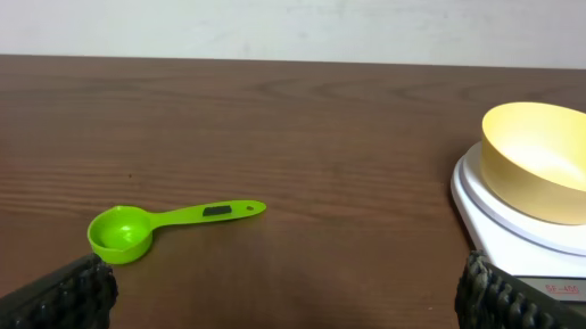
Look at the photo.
Suppose someone pokes the bowl seen at (566,166) so it slides right in the picture; does it go away from the centre or toward the centre of the frame? Answer in JSON.

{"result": "away from the centre"}

To centre the bowl seen at (566,166), which direction would be counterproductive to pan, right or left? Answer in JSON.

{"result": "left"}

